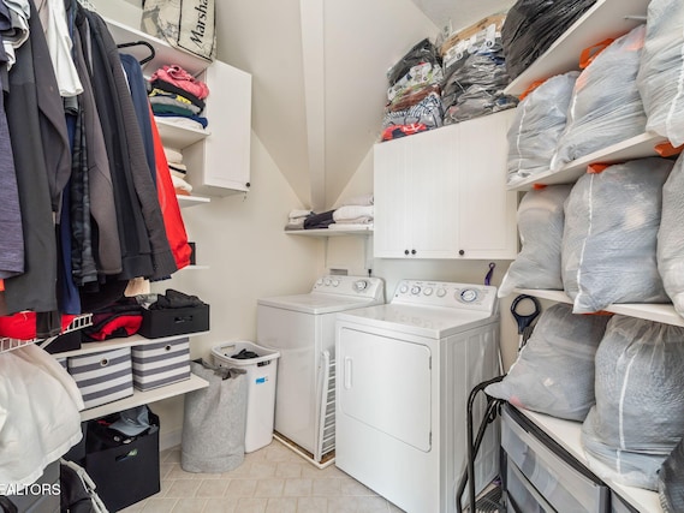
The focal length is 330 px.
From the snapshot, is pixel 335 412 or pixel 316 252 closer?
pixel 335 412

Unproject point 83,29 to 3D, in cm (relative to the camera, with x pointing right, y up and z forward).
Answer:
(-74, 65, 94)

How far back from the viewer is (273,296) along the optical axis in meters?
2.79

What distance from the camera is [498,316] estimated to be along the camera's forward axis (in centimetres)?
195

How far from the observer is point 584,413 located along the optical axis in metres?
1.09

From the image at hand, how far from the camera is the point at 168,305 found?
1.87 meters

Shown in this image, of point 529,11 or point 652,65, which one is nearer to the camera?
point 652,65

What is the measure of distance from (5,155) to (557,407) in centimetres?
162

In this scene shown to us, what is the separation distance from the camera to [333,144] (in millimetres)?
2460

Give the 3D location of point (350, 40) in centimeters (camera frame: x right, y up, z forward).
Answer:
(5, 129, 200)

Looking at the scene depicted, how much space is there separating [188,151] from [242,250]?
831 mm

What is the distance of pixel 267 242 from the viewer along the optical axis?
2.77m

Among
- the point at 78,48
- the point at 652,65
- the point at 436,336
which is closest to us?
the point at 652,65

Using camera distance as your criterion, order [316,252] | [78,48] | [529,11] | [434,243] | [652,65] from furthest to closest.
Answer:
[316,252]
[434,243]
[529,11]
[78,48]
[652,65]

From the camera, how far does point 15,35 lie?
2.36ft

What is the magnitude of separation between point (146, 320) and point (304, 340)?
940mm

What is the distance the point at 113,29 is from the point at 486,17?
194 centimetres

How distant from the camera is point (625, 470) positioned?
32.8 inches

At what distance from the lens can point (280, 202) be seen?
2847 mm

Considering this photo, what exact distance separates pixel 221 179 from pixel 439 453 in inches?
73.8

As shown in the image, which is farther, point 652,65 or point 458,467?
point 458,467

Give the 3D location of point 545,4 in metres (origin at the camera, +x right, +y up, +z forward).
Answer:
(0.67, 0.84, 1.12)

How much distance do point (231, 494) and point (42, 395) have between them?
1.28 metres
